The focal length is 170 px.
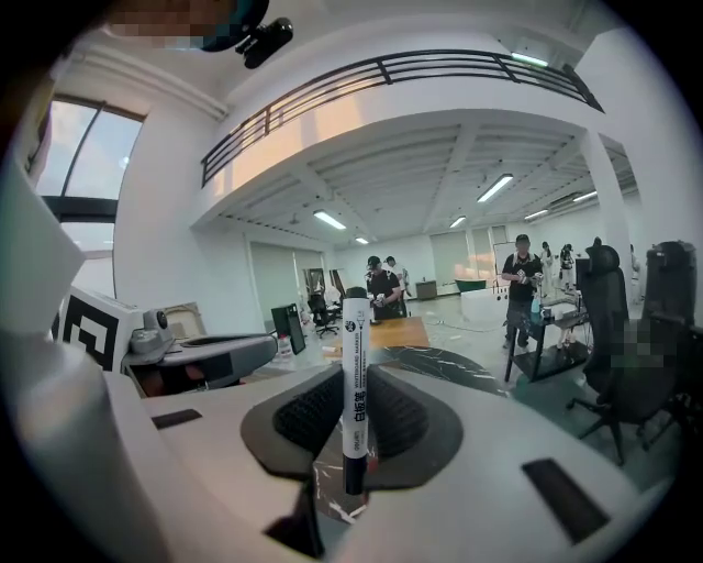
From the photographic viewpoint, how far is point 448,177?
7.724 ft

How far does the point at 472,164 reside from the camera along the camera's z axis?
6.902 ft

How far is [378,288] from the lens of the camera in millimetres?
2396

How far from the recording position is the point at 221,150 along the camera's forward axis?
1910mm

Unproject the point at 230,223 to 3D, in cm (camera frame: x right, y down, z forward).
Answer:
(-252.3, -113.3, 281.8)

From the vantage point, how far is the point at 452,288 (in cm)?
553.4

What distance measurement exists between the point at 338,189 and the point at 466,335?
3.784 m

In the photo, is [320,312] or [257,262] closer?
[257,262]

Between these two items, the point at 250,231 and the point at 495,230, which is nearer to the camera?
the point at 250,231

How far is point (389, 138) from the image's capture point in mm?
1601

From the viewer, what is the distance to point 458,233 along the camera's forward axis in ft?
17.263

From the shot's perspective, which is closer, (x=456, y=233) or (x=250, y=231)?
(x=250, y=231)

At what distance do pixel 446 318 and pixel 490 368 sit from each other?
2294 millimetres

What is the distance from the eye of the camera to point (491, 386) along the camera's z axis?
0.438 m

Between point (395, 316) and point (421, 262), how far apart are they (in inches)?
155.73

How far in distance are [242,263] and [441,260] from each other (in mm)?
6025

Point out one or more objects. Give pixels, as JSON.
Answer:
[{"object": "white marker", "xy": [355, 390]}]

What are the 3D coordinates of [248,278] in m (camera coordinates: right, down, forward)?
(-2.277, -0.015, 3.230)
